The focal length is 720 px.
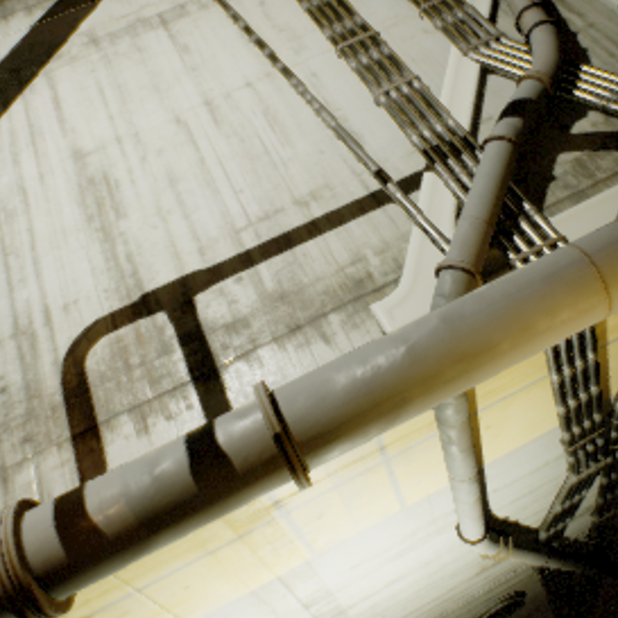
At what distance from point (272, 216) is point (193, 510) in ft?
8.27

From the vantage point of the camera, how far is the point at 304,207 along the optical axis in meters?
5.69

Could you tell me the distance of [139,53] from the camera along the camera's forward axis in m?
7.54

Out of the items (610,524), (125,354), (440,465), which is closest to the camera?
(125,354)

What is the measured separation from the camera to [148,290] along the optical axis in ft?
18.3

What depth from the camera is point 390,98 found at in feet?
19.8

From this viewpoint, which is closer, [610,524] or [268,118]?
[268,118]

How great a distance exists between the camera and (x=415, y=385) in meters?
4.01

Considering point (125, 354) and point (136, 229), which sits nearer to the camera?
point (125, 354)

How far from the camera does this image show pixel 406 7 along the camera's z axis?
274 inches

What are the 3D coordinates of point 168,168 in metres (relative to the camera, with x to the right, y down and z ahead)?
(-1.20, -1.24, 6.34)

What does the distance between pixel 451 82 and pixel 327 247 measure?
6.34 feet

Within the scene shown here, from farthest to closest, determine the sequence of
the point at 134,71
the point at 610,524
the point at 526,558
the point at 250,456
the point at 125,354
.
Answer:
1. the point at 610,524
2. the point at 526,558
3. the point at 134,71
4. the point at 125,354
5. the point at 250,456

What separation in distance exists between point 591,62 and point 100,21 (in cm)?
534

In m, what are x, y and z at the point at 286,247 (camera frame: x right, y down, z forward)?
(-0.16, -0.48, 5.49)

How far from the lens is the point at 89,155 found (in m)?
6.71

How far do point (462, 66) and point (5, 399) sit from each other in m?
4.46

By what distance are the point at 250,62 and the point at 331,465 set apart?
3.96 meters

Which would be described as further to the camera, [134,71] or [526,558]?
[526,558]

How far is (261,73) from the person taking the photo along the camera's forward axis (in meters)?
6.85

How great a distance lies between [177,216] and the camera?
19.6 ft

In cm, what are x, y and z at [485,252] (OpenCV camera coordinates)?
(117, -38, 467)

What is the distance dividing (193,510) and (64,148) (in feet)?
13.8
